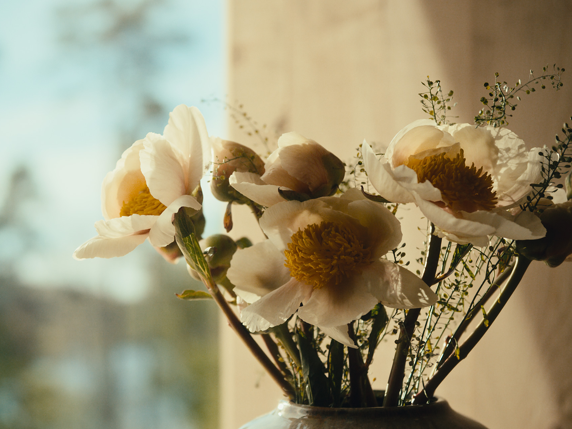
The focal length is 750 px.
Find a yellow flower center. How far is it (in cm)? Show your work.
Pixel: (457, 181)
Edge pixels: (411, 156), (495, 203)
Size in the image = √((495 − 411)² + (203 − 156)²) = 96 px
Physical size ≈ 5.7 cm
Distance = focal length × physical size / size in the image = 750 × 5.7 / 96 = 44.5 cm
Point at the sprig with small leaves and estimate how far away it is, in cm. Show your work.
Pixel: (510, 94)
Edge pixels: (474, 118), (562, 68)
Size in the image = √((562 − 474)² + (118 − 68)²) = 101 px
Physical size ≈ 6.8 cm
Distance = focal length × physical size / size in the image = 750 × 6.8 / 101 = 50.5 cm
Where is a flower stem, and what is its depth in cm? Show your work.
Pixel: (410, 326)
Edge pixels: (386, 406), (433, 224)
Size in the image = √((433 − 386)² + (406 − 224)²) = 188 px
Physical size ≈ 11.8 cm
Distance = focal length × physical size / size in the image = 750 × 11.8 / 188 = 47.1 cm
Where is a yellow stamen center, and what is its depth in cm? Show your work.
Pixel: (325, 254)
Edge pixels: (285, 261), (368, 248)
Size in the image = √((368 − 285)² + (261 − 248)²) = 84 px
Physical size ≈ 5.1 cm
Distance = focal length × physical size / size in the image = 750 × 5.1 / 84 = 45.5 cm
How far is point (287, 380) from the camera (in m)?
0.541
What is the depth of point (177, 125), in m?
0.500
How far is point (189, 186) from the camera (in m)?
0.498
